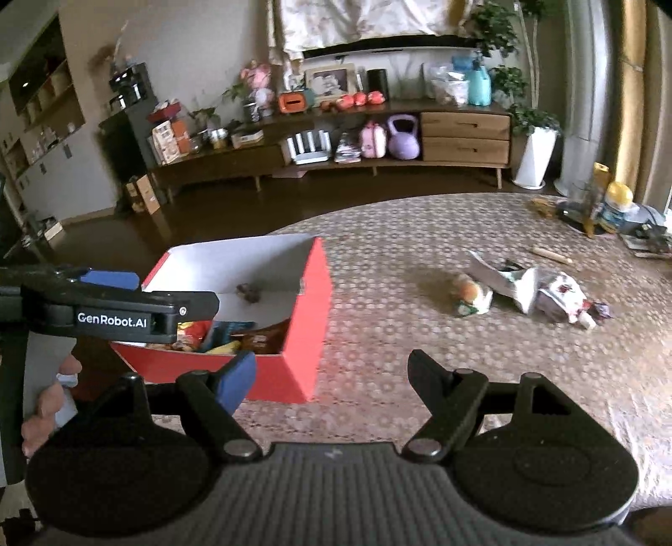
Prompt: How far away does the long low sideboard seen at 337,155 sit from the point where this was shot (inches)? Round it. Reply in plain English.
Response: I'd say 70 inches.

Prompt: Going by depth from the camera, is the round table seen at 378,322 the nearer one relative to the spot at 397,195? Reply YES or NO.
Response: YES.

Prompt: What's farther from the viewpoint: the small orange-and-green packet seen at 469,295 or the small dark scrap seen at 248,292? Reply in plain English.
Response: The small dark scrap.

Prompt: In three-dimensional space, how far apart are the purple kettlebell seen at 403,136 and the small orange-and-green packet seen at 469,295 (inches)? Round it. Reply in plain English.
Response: That's roughly 57 inches.

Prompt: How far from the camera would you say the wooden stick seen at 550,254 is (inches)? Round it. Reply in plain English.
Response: It's roughly 18 inches from the lens.

